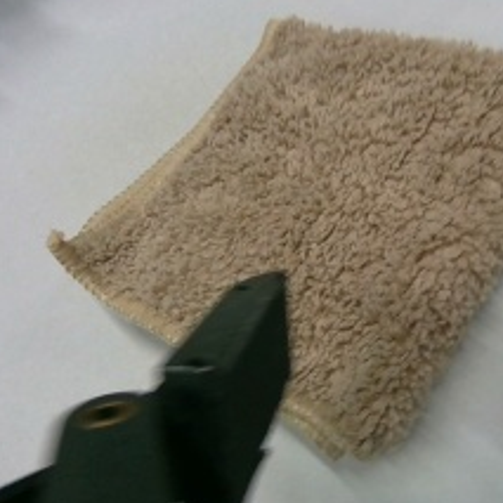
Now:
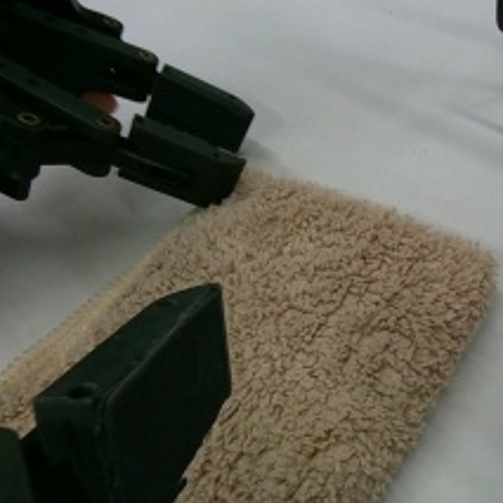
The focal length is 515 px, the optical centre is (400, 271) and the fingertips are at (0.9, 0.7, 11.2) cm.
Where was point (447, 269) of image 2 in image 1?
out of view
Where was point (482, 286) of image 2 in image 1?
out of view
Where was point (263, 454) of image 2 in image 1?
[365, 267]
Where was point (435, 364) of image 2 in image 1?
out of view
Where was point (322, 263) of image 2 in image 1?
[401, 98]
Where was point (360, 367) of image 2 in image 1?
[456, 179]
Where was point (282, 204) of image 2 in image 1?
[349, 50]
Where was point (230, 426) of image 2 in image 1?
[328, 245]
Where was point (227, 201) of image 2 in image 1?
[289, 51]
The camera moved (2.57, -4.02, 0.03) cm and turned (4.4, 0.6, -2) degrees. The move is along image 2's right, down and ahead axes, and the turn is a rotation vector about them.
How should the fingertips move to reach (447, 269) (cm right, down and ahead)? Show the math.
Same point in image 1: out of view, so can't triangulate
Depth ≈ 15.5 cm
Right of the camera = (x - centre x) × depth / focal length = (447 - 400) × 15.5 / 515 = 1.4 cm
Down from the camera = (y - centre y) × depth / focal length = (269 - 271) × 15.5 / 515 = -0.1 cm
Offset = (right, down, depth) - fingertips = (1.4, -0.1, 15.5) - (0.9, 0.7, 11.2) = (0.5, -0.8, 4.3) cm
Would the fingertips close on that exact spot? no
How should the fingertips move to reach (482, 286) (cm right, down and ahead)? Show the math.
Same point in image 1: out of view, so can't triangulate
Depth ≈ 15.2 cm
Right of the camera = (x - centre x) × depth / focal length = (482 - 400) × 15.2 / 515 = 2.4 cm
Down from the camera = (y - centre y) × depth / focal length = (286 - 271) × 15.2 / 515 = 0.4 cm
Offset = (right, down, depth) - fingertips = (2.4, 0.4, 15.2) - (0.9, 0.7, 11.2) = (1.5, -0.3, 4.0) cm
Would the fingertips close on that exact spot? no
